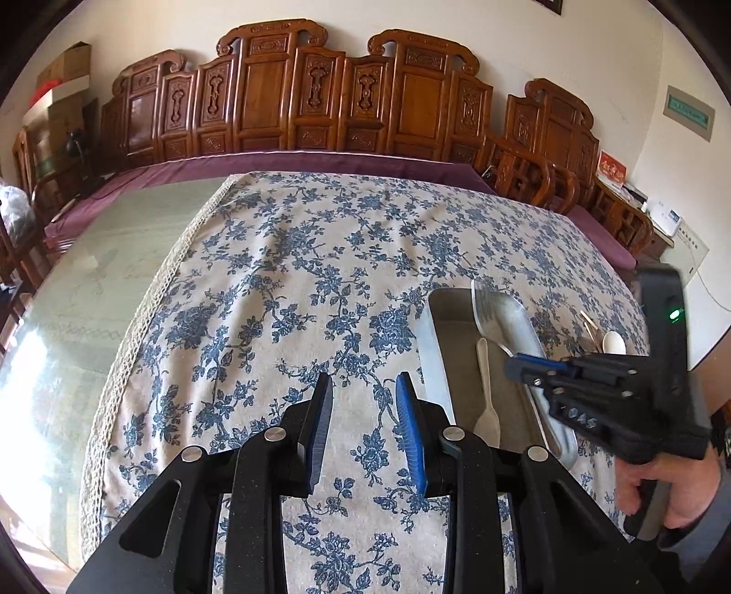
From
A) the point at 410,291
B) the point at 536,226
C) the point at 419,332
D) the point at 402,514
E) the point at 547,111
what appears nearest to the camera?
the point at 402,514

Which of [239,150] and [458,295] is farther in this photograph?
[239,150]

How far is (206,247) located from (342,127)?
98.4cm

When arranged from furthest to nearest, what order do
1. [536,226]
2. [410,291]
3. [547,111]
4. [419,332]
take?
[547,111] > [536,226] > [410,291] > [419,332]

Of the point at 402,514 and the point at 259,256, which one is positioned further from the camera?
the point at 259,256

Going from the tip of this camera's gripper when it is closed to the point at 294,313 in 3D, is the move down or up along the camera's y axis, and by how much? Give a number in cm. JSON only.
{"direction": "up", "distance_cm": 3.2}

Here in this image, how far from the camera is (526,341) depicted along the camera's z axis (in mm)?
273

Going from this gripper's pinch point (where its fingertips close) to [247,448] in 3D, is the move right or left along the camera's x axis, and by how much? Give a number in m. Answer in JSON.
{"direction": "left", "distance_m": 0.032}

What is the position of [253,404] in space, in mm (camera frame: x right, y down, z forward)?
(-102, 86, 233)

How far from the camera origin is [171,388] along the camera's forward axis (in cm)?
22.4

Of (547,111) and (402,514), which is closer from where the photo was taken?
(402,514)

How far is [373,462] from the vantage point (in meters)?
0.213

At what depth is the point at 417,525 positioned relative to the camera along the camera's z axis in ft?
0.576

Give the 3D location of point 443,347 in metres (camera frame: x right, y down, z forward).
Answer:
(0.087, 0.040, 0.300)

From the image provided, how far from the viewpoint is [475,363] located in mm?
290

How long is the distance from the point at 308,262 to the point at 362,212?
0.583 feet

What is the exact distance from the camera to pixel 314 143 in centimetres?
107.9

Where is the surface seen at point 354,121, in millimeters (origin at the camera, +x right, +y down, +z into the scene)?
(-46, -833, 1031)

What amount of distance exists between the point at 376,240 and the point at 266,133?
1.020 m

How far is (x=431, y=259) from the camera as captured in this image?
0.414 meters

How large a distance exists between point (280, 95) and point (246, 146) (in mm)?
284

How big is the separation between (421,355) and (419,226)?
0.279 metres

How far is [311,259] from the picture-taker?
1.244 ft

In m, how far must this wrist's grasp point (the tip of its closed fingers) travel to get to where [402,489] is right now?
0.134

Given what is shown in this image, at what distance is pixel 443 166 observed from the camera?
3.546 ft

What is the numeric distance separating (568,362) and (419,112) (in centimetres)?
125.6

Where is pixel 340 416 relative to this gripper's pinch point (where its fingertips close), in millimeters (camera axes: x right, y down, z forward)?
(-22, 60, 107)
